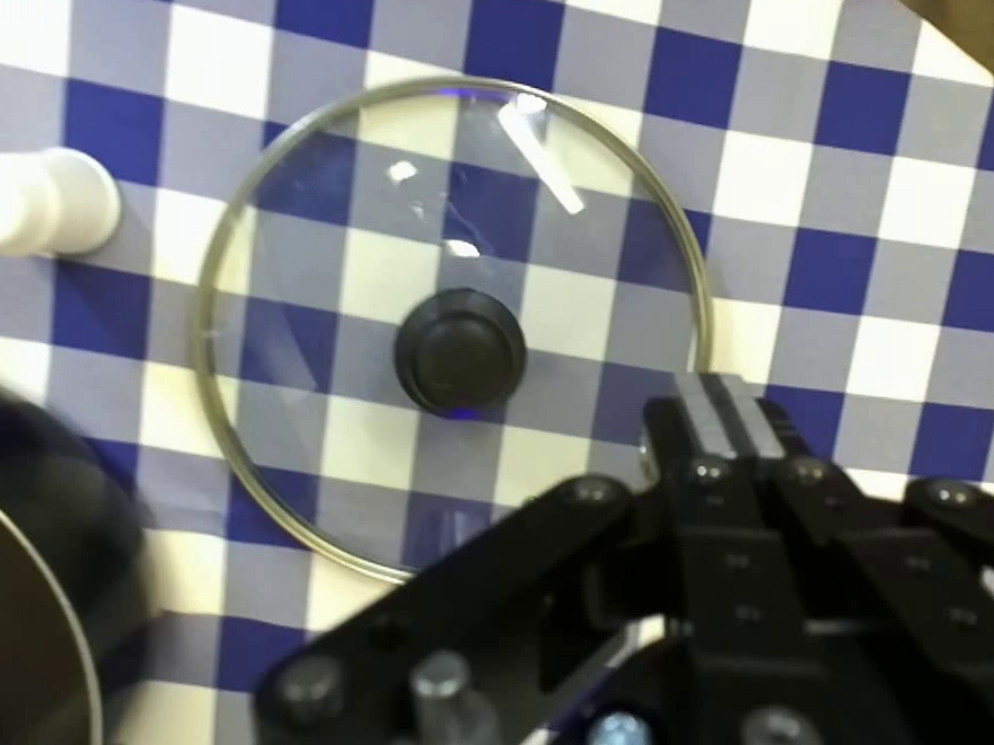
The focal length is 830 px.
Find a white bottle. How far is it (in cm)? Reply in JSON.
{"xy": [45, 201], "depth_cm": 33.2}
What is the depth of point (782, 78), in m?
0.399
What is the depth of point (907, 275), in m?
0.421
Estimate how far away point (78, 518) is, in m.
0.342
